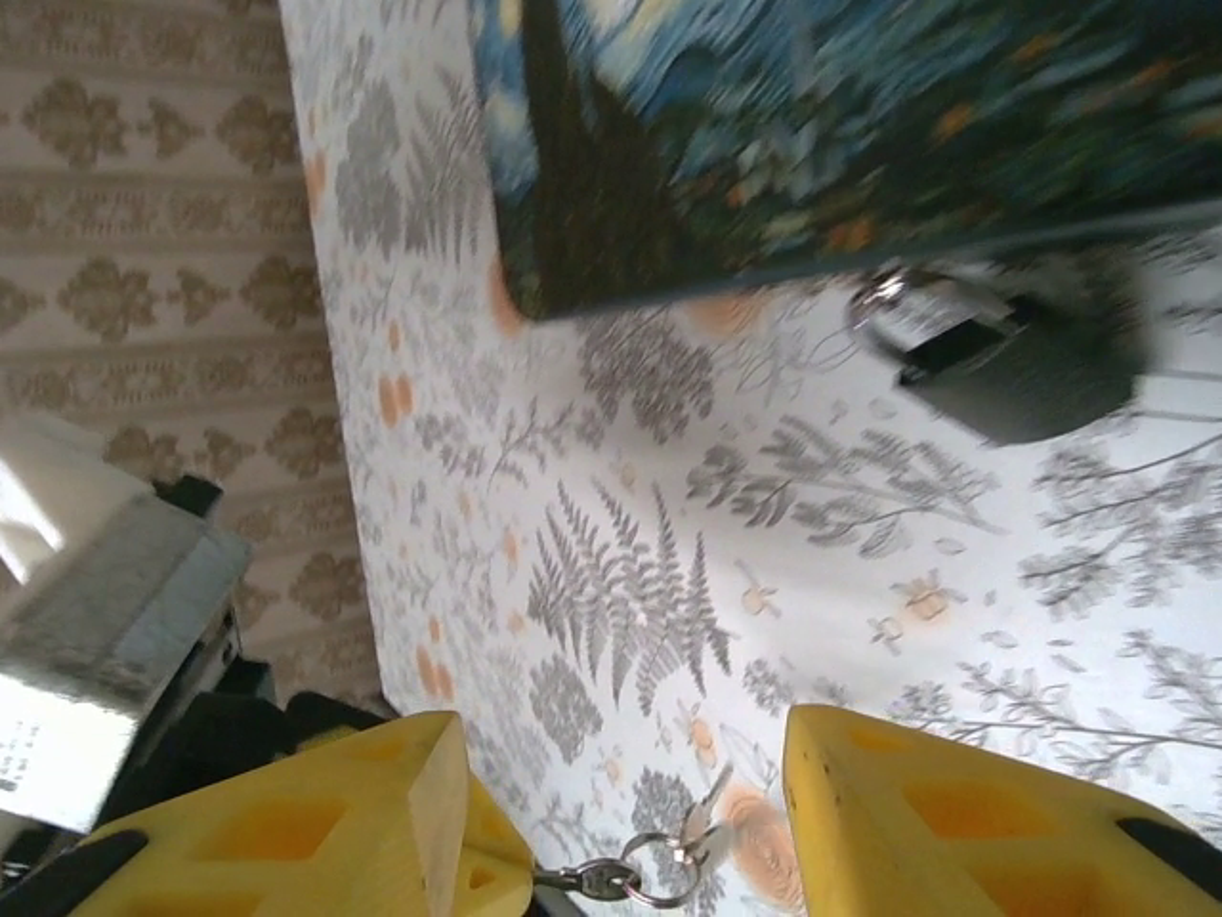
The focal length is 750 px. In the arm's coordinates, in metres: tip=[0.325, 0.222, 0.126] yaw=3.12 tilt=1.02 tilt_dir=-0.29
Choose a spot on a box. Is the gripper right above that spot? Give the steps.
Box: at (821, 136)
Spot straight below the gripper: (1077, 562)
Gap right in the picture ≈ -0.003 m
Gap up in the picture ≈ 0.075 m
Picture right, in the arm's axes = (cos(yaw), sin(yaw)) = (cos(3.12), sin(3.12)) = (-1.000, 0.022)
Picture up, in the arm's axes = (-sin(yaw), cos(yaw)) = (-0.022, -1.000)
Move = gap right · picture right + gap up · picture up = -0.003 · (-1.000, 0.022) + 0.075 · (-0.022, -1.000) = (0.001, -0.075) m
Goal = tip + move = (0.325, 0.222) + (0.001, -0.075) = (0.326, 0.147) m
Distance to move = √(0.001² + (-0.075)²) = 0.075 m
Lined up (within 0.02 m)? 0.075 ≥ 0.02, so no
